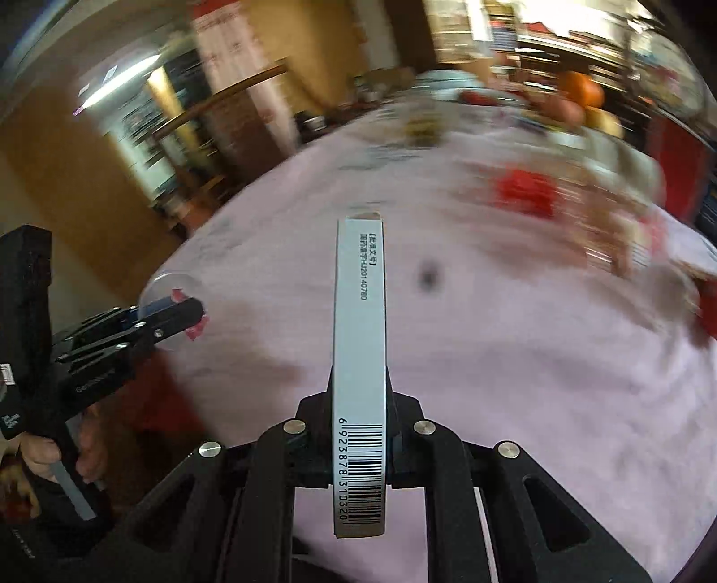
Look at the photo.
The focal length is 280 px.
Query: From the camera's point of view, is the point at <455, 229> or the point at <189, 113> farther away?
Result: The point at <189, 113>
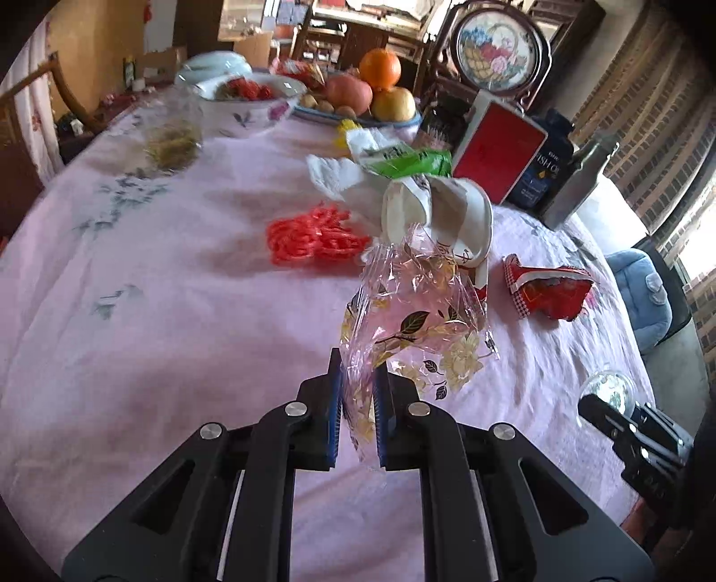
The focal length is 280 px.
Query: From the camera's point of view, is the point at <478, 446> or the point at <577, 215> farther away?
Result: The point at <577, 215>
